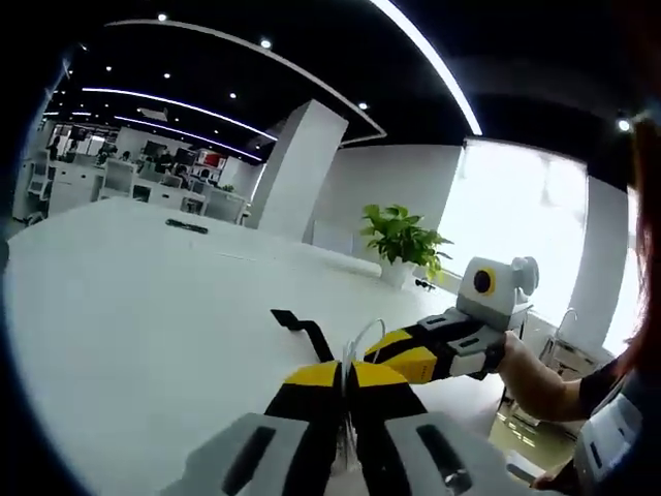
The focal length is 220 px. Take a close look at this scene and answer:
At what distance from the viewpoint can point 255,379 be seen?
16.3cm

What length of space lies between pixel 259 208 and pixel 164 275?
2752 mm

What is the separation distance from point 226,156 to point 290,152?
3.858 metres

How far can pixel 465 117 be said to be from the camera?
5.383 feet

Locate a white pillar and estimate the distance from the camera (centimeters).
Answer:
(294, 171), 269.9 centimeters

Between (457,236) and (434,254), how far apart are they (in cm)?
167.6

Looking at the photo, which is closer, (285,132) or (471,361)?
(471,361)

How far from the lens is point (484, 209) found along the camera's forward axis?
2.017 m

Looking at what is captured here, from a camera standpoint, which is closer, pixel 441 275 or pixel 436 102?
pixel 441 275

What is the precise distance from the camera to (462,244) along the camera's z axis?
2.194 metres

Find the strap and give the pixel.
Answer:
[300, 324]

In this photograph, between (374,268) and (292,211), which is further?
(292,211)

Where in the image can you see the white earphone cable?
(348, 352)

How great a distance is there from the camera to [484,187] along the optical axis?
2.027 metres

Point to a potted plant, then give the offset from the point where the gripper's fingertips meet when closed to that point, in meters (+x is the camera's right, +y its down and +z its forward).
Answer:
[403,236], offset (0.269, -0.161, 0.771)

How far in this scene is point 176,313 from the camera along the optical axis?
0.192 metres

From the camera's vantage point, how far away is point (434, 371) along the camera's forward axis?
0.480ft

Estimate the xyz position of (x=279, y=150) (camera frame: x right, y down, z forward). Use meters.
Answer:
(-0.872, -1.594, 2.731)

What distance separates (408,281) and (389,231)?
553 mm

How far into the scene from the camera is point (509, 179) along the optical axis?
1.778 m

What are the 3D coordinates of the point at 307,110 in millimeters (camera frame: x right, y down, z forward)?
(-456, -2086, 2437)
